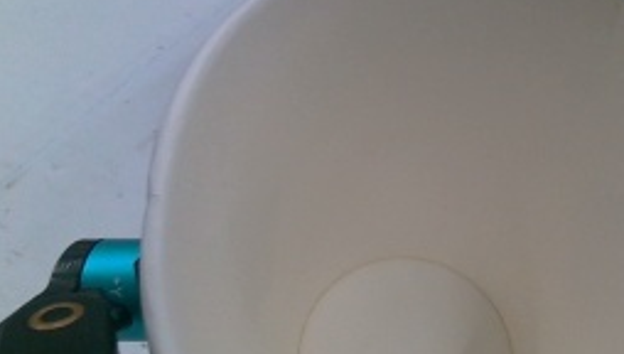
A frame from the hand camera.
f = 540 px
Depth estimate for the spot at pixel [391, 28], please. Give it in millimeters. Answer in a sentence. The estimated depth of the spot at pixel [391, 28] from the camera is 95 millimeters.
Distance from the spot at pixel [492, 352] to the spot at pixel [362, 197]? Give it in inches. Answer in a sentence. A string stretched from the spot at pixel [362, 197] to the spot at pixel [492, 352] would measure 1.7 inches.
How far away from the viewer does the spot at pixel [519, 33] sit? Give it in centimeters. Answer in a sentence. The range from the camera to the spot at pixel [519, 33] is 9.0 centimeters.
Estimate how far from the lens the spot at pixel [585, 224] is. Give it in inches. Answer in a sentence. The z-distance from the camera to the spot at pixel [585, 224] is 3.4 inches.
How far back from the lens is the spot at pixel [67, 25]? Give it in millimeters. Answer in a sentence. From the viewpoint of this photo, the spot at pixel [67, 25] is 344 millimeters away.
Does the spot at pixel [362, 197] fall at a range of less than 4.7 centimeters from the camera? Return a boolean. false
